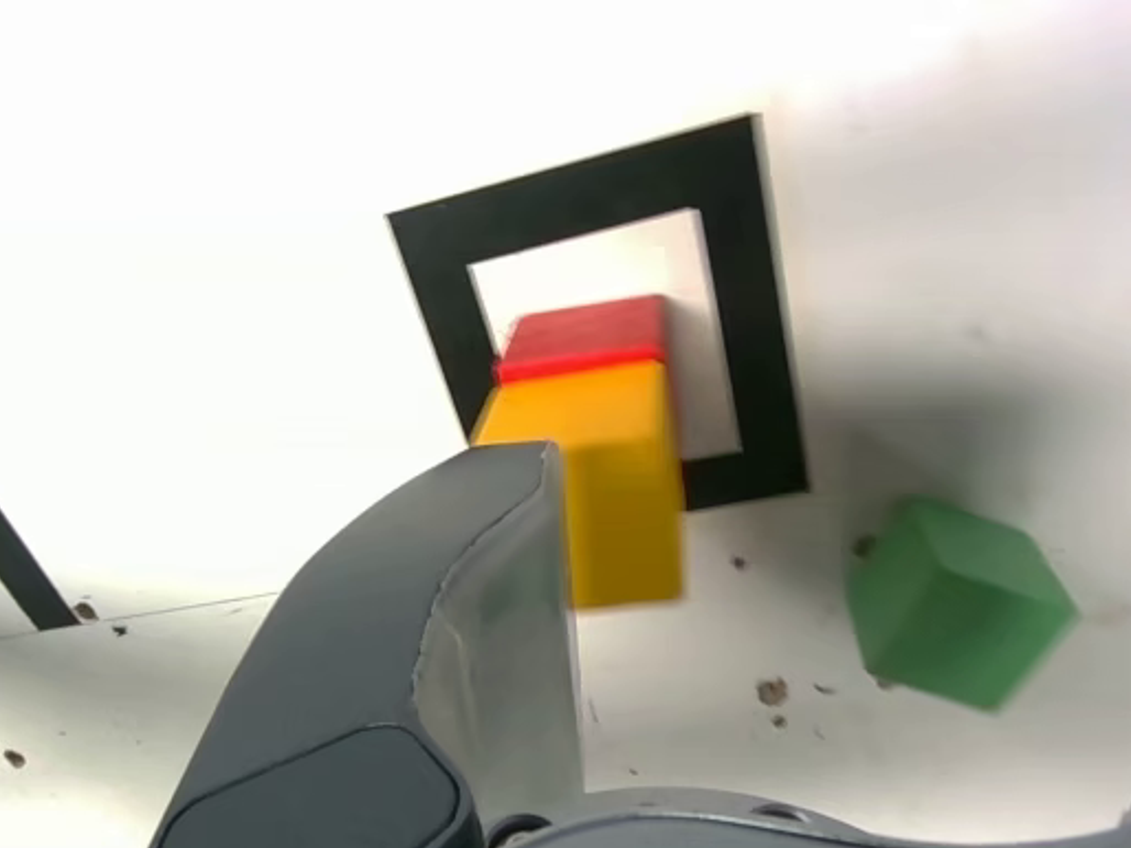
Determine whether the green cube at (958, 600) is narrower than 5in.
yes

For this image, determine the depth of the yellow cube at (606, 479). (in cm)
The camera is 16.8cm from the yellow cube at (606, 479).

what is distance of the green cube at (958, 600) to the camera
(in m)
0.223m from the camera.

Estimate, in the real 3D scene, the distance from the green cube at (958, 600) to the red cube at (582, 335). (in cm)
I'd say 11.9cm.

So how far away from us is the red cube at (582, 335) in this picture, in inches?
Close to 8.4in.

